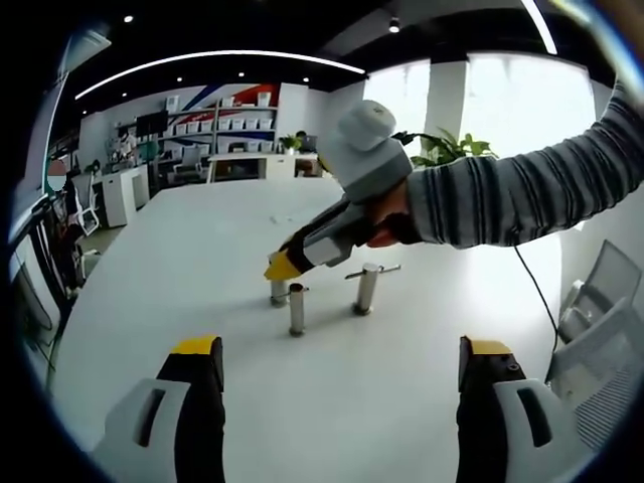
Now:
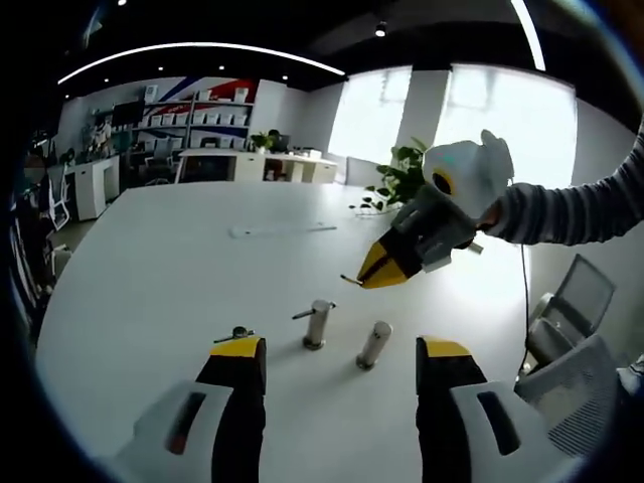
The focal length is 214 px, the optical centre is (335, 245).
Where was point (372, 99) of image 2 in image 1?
[395, 94]
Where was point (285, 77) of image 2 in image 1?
[306, 80]
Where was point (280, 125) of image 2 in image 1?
[306, 126]
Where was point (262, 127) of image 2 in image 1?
[288, 129]
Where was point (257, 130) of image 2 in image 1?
[284, 132]
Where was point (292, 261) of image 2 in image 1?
hidden
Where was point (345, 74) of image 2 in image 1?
[365, 72]
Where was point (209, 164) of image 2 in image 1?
[239, 168]
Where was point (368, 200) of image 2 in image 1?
hidden
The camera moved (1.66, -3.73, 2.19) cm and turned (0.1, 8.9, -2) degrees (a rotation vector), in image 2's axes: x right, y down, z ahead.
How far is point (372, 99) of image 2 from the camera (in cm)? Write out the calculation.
In image 1: (395, 94)
Lens distortion: too large to triangulate
Depth by eye ≈ 316.6 cm
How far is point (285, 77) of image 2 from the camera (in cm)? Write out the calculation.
In image 1: (306, 80)
Lens distortion: too large to triangulate
Depth by eye ≈ 407.0 cm
